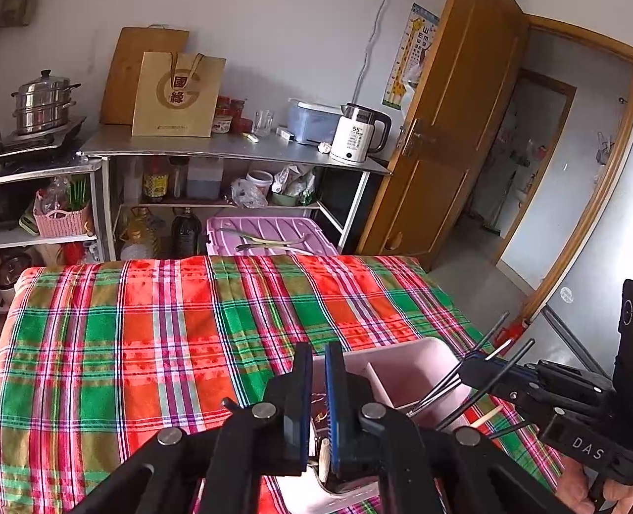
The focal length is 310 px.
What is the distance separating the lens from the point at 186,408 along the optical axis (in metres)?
0.269

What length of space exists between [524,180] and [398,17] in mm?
2989

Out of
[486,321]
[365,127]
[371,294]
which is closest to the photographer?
[371,294]

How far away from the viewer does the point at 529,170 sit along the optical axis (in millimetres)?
3104

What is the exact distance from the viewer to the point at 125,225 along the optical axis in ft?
3.837

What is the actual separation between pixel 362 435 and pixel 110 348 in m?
0.347

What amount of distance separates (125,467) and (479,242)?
363.0 cm

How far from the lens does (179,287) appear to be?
409 millimetres

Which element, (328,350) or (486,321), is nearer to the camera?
(328,350)

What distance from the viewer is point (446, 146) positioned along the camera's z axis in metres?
1.388

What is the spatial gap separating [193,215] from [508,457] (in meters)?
1.511

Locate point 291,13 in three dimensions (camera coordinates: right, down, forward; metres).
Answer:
(-0.119, -1.142, 1.076)

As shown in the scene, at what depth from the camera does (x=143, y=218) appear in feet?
4.124

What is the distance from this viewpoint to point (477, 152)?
1567 millimetres

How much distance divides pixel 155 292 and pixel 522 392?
17.02 inches

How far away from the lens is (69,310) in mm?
306

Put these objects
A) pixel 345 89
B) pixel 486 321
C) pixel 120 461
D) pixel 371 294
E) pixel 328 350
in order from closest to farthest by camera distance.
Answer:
pixel 328 350 < pixel 120 461 < pixel 371 294 < pixel 345 89 < pixel 486 321

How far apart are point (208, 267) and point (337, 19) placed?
4.631 ft

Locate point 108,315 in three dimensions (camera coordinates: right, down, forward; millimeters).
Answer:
(-275, 74, 328)

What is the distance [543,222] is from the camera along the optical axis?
2248 millimetres

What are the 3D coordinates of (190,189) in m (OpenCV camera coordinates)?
(-0.568, -0.310, 1.275)

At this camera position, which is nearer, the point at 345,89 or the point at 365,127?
the point at 365,127

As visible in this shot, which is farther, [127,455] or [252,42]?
[252,42]
